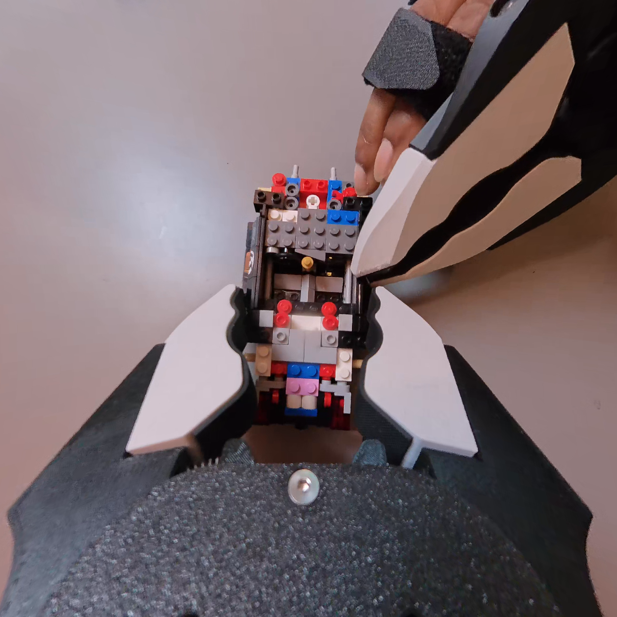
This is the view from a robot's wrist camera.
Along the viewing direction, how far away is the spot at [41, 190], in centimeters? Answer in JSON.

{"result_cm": 16.1}

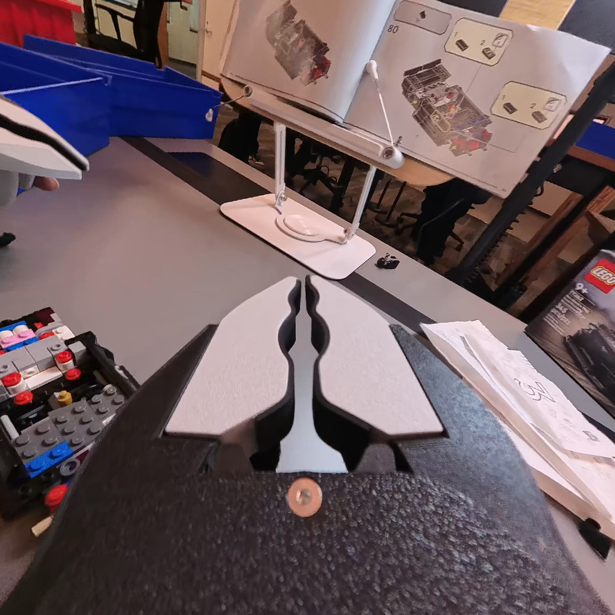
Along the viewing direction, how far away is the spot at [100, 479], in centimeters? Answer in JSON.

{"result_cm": 5.6}

